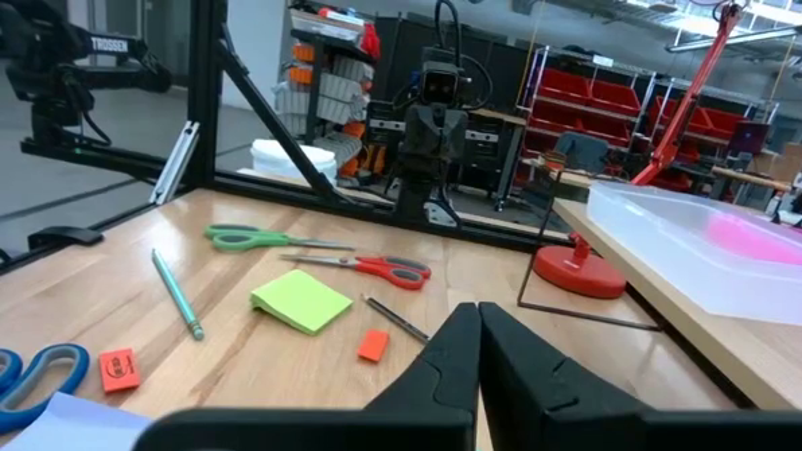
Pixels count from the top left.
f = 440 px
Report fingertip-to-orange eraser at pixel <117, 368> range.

0.318 m.

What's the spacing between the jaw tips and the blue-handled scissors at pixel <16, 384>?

0.326 m.

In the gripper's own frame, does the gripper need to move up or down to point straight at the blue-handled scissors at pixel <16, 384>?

Down.

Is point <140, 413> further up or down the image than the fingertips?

Down.

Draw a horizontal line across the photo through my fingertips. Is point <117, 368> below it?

Yes.

